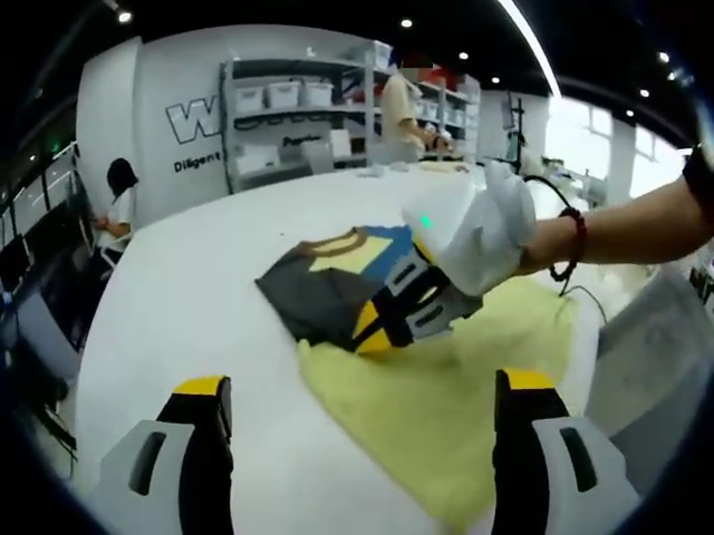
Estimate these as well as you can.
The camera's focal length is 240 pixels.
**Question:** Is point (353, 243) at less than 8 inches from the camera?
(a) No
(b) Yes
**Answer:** (a) No

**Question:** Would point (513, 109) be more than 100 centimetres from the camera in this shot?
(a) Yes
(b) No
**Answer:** (a) Yes

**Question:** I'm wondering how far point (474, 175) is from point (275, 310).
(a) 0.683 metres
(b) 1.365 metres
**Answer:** (b) 1.365 metres

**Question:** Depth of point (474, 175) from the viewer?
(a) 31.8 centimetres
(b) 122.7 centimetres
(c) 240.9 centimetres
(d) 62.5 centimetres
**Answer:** (b) 122.7 centimetres

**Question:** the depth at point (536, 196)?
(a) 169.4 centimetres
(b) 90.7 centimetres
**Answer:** (b) 90.7 centimetres

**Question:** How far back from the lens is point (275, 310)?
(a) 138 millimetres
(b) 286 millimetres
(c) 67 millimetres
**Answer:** (b) 286 millimetres

